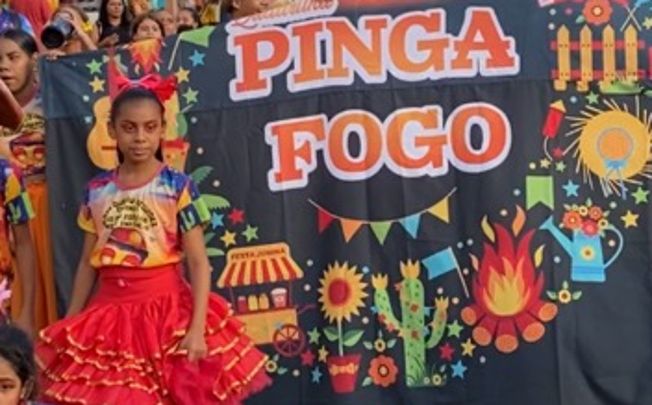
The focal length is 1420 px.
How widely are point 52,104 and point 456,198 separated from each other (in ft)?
5.55

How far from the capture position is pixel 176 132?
19.0 feet

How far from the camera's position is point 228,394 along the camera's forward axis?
4.99 metres

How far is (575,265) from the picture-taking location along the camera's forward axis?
5.72m

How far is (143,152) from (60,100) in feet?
3.08

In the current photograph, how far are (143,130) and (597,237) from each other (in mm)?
1907

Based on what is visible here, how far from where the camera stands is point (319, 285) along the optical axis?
5.82 m

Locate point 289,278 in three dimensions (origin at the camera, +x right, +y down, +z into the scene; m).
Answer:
(-0.15, 0.31, 5.82)

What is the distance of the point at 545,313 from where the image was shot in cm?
573

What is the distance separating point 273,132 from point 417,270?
82cm

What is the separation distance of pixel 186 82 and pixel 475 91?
118 centimetres

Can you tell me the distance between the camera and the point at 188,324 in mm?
5032

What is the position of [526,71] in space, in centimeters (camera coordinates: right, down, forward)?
(82, -53, 574)

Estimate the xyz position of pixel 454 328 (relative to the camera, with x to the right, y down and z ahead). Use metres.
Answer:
(0.52, 0.51, 5.76)

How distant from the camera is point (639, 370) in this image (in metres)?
5.69

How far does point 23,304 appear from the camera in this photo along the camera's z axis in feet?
17.7

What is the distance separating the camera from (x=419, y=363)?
576cm

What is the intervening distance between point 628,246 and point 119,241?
2.05 meters
